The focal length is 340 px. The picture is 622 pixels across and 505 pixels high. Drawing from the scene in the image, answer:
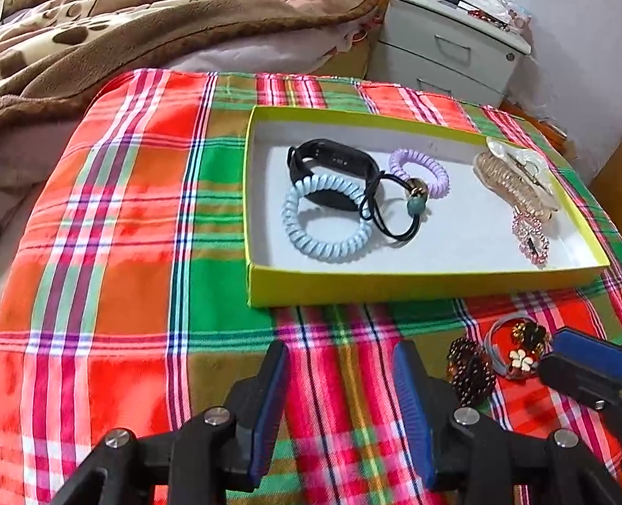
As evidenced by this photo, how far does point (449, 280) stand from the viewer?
170 millimetres

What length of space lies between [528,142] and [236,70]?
0.44 meters

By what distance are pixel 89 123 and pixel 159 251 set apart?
18.2 centimetres

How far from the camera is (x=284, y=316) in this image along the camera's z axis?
172mm

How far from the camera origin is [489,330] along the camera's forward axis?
0.582 ft

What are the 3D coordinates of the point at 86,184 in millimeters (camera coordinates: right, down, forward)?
(-159, -49, 201)

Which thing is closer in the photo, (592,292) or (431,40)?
(592,292)

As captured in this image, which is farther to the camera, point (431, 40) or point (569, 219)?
point (431, 40)

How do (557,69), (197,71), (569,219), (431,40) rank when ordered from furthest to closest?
(557,69) → (431,40) → (197,71) → (569,219)

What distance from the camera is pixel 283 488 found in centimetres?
12.0

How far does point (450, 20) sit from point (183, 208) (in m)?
0.85

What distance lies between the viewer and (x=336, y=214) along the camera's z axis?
22.0cm

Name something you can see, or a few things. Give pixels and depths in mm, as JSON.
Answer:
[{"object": "plaid cloth", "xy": [122, 281], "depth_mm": 166}, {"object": "tray", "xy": [400, 291], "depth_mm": 175}]

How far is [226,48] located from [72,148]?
326 mm

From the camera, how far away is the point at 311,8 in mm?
606

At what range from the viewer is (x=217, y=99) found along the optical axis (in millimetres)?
284

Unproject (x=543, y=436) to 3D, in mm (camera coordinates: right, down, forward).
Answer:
(133, 107, 143)

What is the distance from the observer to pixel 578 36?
780mm
